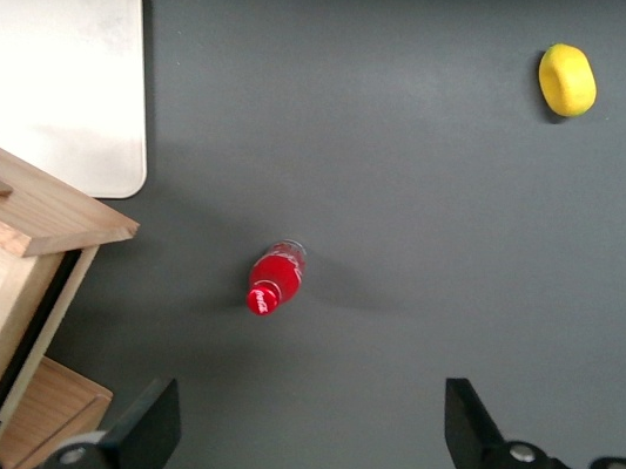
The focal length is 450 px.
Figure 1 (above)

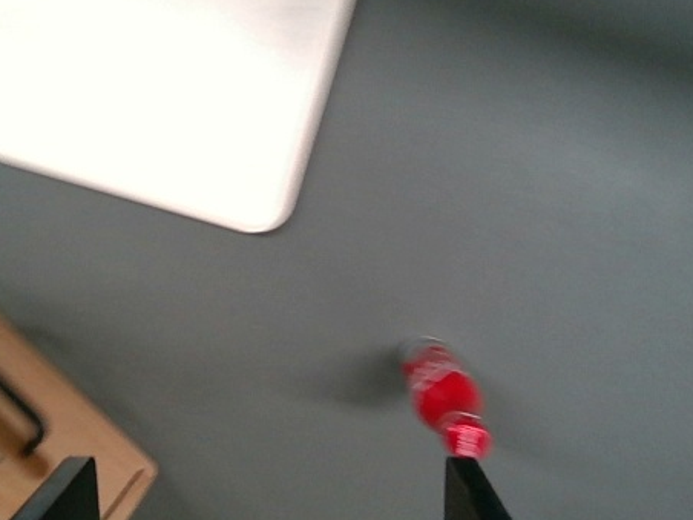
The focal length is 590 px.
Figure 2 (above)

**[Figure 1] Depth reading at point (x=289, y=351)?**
About 23.9 inches.

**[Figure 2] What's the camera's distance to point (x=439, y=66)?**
About 22.1 inches.

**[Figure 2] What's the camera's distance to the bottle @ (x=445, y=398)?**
About 18.1 inches.

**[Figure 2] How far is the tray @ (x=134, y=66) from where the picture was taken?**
About 21.8 inches.

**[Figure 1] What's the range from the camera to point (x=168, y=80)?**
About 22.3 inches.

